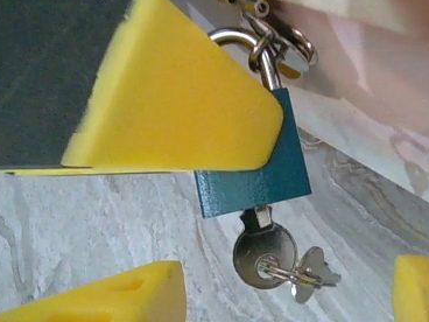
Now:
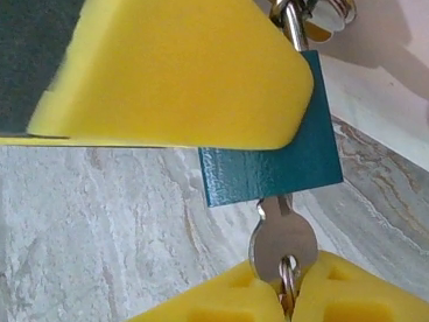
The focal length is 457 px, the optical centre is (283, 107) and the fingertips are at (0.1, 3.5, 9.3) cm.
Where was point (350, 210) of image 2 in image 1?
[344, 214]
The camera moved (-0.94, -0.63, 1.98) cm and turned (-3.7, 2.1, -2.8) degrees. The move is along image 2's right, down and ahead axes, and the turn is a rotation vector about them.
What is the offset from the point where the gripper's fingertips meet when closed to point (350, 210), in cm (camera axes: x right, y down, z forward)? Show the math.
Same point in image 1: (344, 214)
Lens distortion: small
With the camera's turn undone = (344, 214) rotated by (3.7, -2.1, 2.8) degrees = (322, 185)
Shift in x = 322 - 350 = -28 px
Pixels from centre = 322 - 283 = 39 px
Depth = (focal length × move right - pixels from centre × move ahead) / shift = (457 × (-0.94) - 39 × 1.98) / (-28) = (-429.58 - 77.22) / (-28) = -506.8 / (-28) = 18.1 cm
Right of the camera = (x - centre x) × depth / focal length = (350 - 283) × 18.1 / 457 = 2.7 cm
Down from the camera = (y - centre y) × depth / focal length = (210 - 107) × 18.1 / 457 = 4.1 cm
Offset = (right, down, depth) - fingertips = (2.7, 4.1, 18.1) - (0.1, 3.5, 9.3) = (2.6, 0.6, 8.8) cm
Between the fingers? no
